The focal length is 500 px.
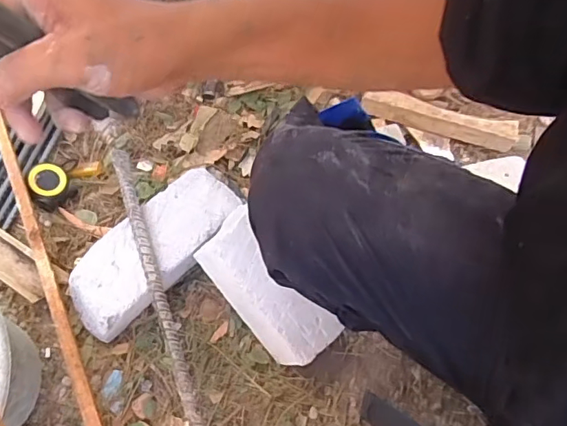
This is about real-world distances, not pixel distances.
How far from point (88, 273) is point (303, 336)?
29.4 cm

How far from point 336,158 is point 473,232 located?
0.395ft

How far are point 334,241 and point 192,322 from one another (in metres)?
0.355

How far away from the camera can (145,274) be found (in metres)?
0.632

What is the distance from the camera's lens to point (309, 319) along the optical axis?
2.193 ft

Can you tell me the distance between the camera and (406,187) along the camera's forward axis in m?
0.424

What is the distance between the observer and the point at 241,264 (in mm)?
633

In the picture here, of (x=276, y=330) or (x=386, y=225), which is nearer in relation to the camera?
(x=386, y=225)

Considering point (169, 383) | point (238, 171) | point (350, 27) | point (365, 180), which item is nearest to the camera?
point (350, 27)

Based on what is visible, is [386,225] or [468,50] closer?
[468,50]

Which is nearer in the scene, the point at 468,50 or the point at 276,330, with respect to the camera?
the point at 468,50

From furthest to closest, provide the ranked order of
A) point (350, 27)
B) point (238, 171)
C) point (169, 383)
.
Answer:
point (238, 171)
point (169, 383)
point (350, 27)

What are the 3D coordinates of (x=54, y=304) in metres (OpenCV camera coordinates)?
(-0.305, 0.121, 0.625)

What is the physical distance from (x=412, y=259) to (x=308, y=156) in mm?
120

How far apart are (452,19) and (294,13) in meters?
0.104

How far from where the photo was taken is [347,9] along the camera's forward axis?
1.082ft

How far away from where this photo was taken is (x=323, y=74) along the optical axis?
1.158ft

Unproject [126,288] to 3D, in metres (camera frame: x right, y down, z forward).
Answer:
(-0.206, 0.099, 0.631)

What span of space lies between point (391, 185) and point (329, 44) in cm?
13.6

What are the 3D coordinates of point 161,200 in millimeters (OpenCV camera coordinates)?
(-177, -17, 703)

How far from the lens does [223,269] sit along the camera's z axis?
639 mm

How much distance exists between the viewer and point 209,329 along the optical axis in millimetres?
701

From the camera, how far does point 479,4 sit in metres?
0.336
